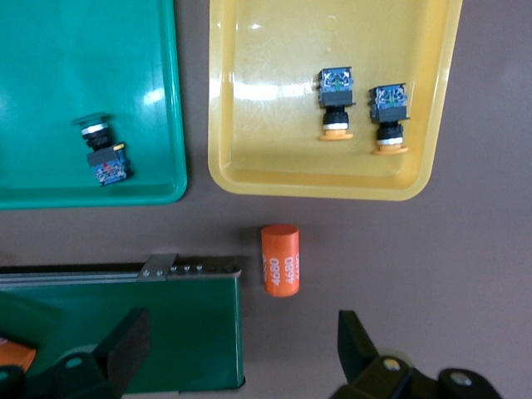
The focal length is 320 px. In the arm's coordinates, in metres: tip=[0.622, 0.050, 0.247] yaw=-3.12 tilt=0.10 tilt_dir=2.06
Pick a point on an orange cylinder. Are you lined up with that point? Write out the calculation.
Orange cylinder: at (279, 237)
Where the gripper would land: (248, 206)
Offset right in the image ≈ 0.036 m
Offset up in the image ≈ -0.029 m
Image right, in the arm's axes = (cos(yaw), sin(yaw)) = (cos(-3.12), sin(-3.12)) = (-1.000, -0.022)
Image up, in the arm's axes = (-sin(yaw), cos(yaw)) = (0.022, -1.000)
Move = offset right * image right + offset up * image up = 0.036 * (-1.000, -0.022) + (-0.029) * (0.022, -1.000) = (-0.037, 0.028) m
Target = tip + move = (0.622, 0.050) + (-0.037, 0.028) = (0.585, 0.078) m
Distance to move = sqrt((-0.037)^2 + 0.028^2) = 0.046 m
Lined up (within 0.02 m)? 0.046 >= 0.02, so no
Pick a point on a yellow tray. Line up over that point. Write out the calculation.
Yellow tray: at (272, 46)
Where the gripper would land: (248, 206)
Offset right in the image ≈ 0.032 m
Offset up in the image ≈ 0.189 m
Image right, in the arm's axes = (cos(yaw), sin(yaw)) = (cos(-3.12), sin(-3.12)) = (-1.000, -0.022)
Image up, in the arm's axes = (-sin(yaw), cos(yaw)) = (0.022, -1.000)
Move = offset right * image right + offset up * image up = 0.032 * (-1.000, -0.022) + 0.189 * (0.022, -1.000) = (-0.028, -0.190) m
Target = tip + move = (0.622, 0.050) + (-0.028, -0.190) = (0.594, -0.140) m
Distance to move = sqrt((-0.028)^2 + (-0.190)^2) = 0.192 m
Lined up before moving (within 0.02 m)? 0.192 >= 0.02, so no
